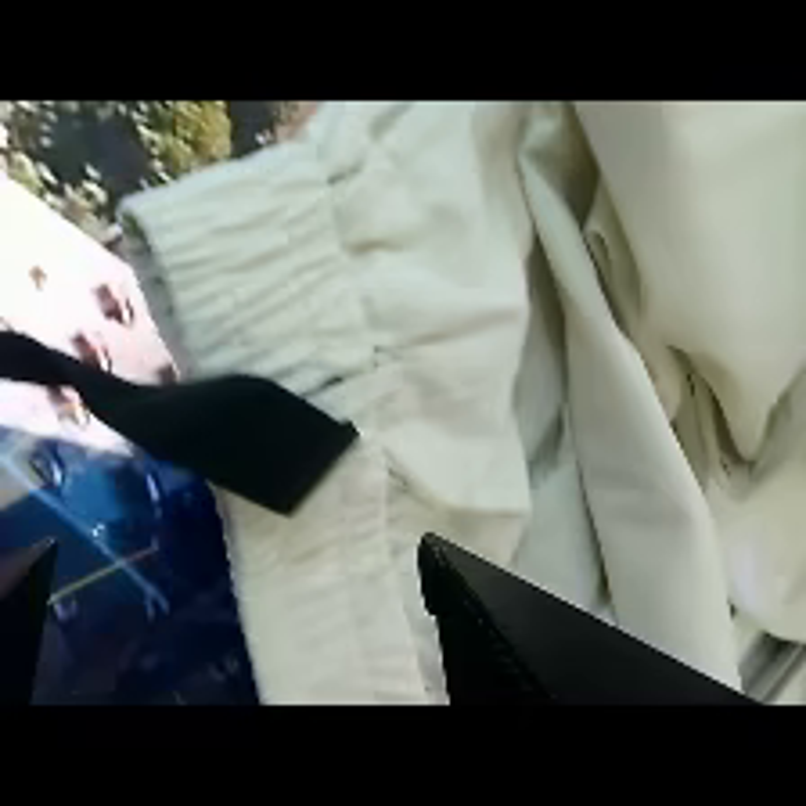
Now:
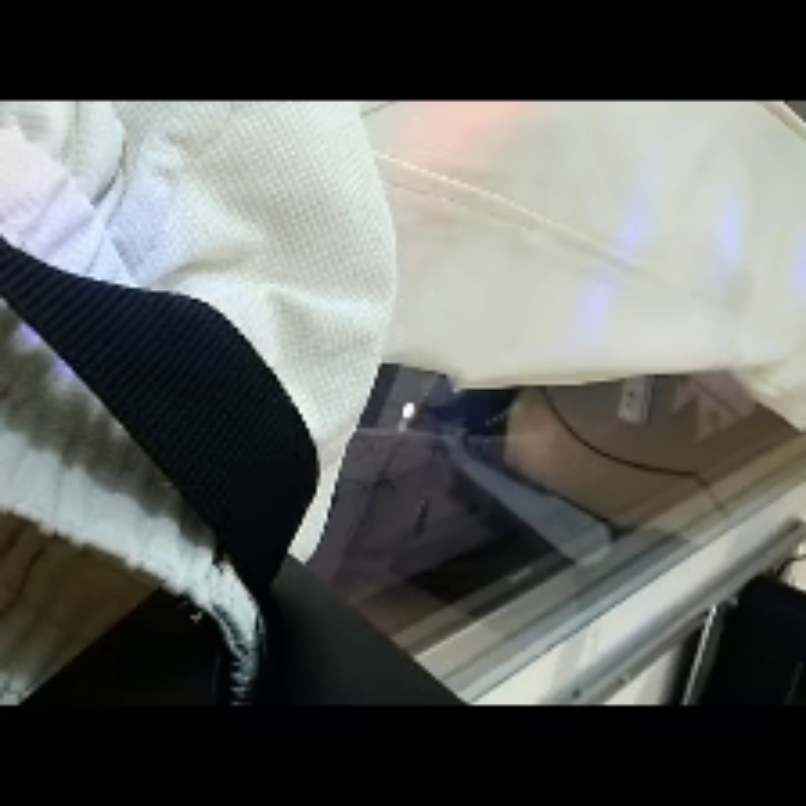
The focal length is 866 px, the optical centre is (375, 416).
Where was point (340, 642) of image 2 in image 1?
on the gripper
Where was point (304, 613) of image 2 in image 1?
on the gripper
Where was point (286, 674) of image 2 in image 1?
on the gripper
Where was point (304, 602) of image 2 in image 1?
on the gripper
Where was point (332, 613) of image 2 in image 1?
on the gripper
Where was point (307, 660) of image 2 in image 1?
on the gripper
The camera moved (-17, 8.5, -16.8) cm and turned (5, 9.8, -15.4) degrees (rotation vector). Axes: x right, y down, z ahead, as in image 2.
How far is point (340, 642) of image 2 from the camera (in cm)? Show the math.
Same point in image 1: it moves with the camera, so can't triangulate
Depth ≈ 11.6 cm
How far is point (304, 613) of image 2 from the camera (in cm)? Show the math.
Same point in image 1: it moves with the camera, so can't triangulate
Depth ≈ 12.5 cm
